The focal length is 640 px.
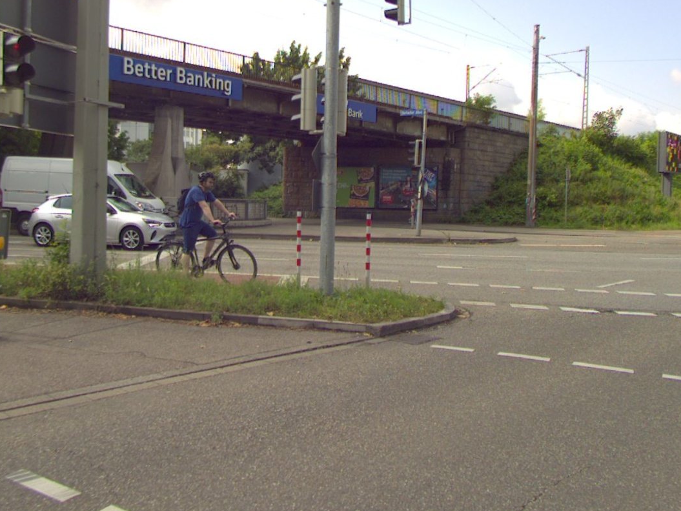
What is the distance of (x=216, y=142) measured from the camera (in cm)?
5066

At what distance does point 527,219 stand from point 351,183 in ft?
36.0

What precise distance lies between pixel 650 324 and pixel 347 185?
33.8m

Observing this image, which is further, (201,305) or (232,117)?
(232,117)

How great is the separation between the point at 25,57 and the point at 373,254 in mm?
10591

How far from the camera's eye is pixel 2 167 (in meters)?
19.0

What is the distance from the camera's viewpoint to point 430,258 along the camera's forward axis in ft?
54.1

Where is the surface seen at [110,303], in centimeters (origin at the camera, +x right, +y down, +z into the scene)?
(-286, 58, 774)

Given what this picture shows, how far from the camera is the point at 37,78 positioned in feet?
26.6

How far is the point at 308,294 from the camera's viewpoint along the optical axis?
27.1 feet

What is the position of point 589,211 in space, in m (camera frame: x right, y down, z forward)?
(15.08, -2.68, 41.48)

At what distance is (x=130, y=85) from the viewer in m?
24.3

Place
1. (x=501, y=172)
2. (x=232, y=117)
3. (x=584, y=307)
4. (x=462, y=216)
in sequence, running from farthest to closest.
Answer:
(x=501, y=172)
(x=462, y=216)
(x=232, y=117)
(x=584, y=307)

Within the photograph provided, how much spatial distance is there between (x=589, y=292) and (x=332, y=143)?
3333 centimetres

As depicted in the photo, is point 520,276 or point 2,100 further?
point 520,276

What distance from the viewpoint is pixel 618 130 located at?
5604 cm

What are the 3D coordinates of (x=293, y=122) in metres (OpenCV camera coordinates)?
(-0.63, -1.69, 8.35)

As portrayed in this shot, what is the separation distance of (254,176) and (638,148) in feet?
112

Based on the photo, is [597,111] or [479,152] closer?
[479,152]

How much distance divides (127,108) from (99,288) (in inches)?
872

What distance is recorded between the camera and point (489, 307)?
370 inches

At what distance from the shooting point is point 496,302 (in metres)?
9.82

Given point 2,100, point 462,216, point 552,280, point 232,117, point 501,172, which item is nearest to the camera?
point 2,100
